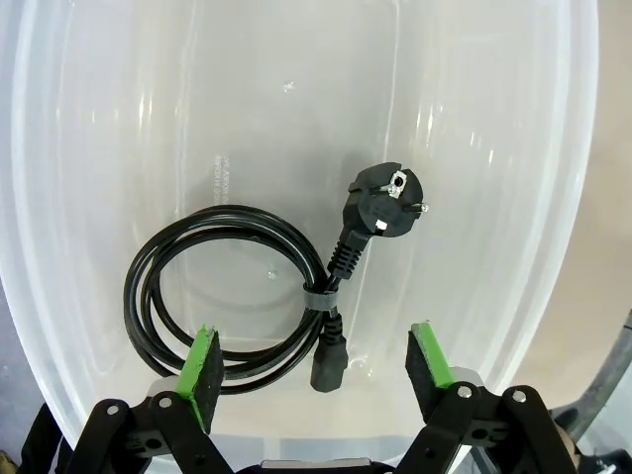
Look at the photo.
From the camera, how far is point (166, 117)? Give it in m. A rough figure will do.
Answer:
Depth: 0.18 meters.
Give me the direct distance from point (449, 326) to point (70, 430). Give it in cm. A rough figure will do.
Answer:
27 centimeters or so.
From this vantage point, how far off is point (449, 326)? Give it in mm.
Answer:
275 millimeters or so.
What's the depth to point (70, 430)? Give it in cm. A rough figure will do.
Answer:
I'd estimate 13 centimeters.
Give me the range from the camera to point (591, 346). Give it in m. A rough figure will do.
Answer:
Somewhere near 0.33 meters.
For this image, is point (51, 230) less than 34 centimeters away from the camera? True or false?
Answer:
True.
